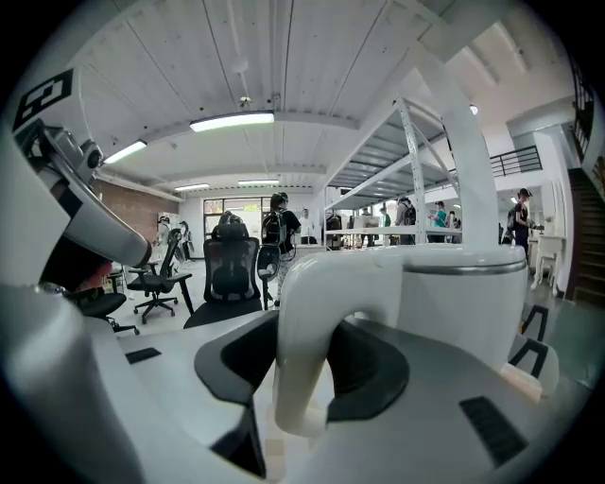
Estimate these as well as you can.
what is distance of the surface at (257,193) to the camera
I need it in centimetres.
456.6
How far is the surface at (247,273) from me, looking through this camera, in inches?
45.3
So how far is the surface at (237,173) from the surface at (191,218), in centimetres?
261.0
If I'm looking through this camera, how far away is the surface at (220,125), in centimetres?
140.2
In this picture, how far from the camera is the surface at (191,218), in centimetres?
421.1
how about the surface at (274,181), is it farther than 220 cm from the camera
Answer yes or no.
yes
